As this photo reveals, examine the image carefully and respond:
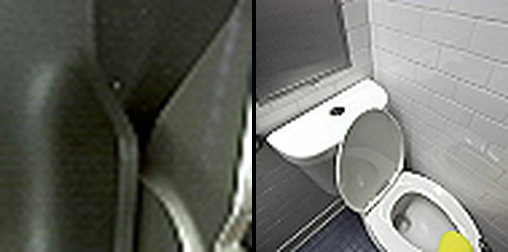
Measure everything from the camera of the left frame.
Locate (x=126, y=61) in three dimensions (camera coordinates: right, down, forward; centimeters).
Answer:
(0.1, -4.5, 29.8)

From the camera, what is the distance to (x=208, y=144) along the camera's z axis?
195 mm

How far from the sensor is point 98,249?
0.23 m

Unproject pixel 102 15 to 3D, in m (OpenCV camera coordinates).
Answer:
(-0.013, -0.073, 0.289)

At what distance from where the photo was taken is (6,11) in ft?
0.76

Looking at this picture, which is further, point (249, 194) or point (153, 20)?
point (153, 20)

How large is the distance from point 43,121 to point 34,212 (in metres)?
0.05

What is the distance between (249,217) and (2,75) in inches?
5.64

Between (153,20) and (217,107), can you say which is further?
(153,20)

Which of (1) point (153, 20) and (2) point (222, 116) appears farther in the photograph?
(1) point (153, 20)

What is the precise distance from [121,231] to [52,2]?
129 millimetres

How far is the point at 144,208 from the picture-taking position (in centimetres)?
22.2

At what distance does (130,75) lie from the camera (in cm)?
29.9

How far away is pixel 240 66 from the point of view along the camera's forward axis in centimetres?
18.2

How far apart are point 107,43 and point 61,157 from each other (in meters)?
0.10

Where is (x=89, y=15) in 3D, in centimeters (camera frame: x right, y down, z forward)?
(-1.9, -6.3, 25.0)

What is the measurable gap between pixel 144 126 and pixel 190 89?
0.330ft

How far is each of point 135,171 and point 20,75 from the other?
7.8 cm

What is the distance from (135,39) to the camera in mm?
303

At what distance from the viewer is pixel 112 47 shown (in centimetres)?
29.2

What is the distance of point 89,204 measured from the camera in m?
0.23
